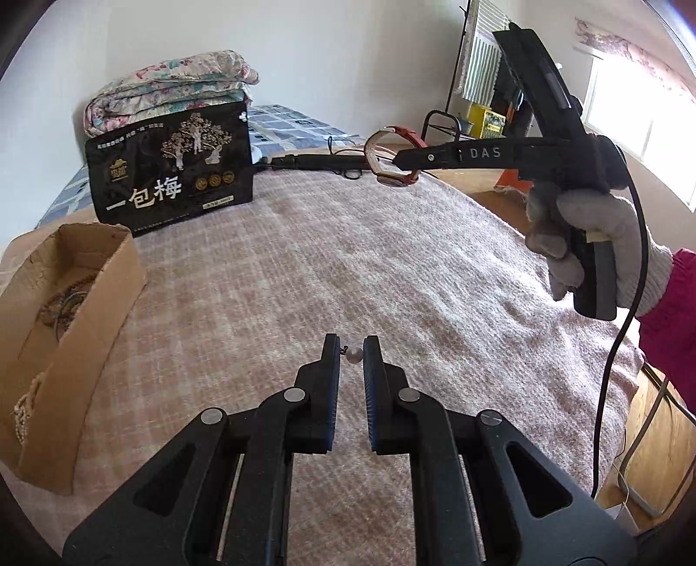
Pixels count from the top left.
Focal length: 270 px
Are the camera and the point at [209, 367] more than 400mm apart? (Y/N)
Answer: N
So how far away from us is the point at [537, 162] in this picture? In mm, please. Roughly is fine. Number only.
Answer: 113
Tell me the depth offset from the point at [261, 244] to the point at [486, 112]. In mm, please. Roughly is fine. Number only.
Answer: 1375
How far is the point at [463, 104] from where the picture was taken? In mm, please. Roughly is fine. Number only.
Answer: 1718
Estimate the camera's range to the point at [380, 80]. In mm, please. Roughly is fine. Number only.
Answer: 1573
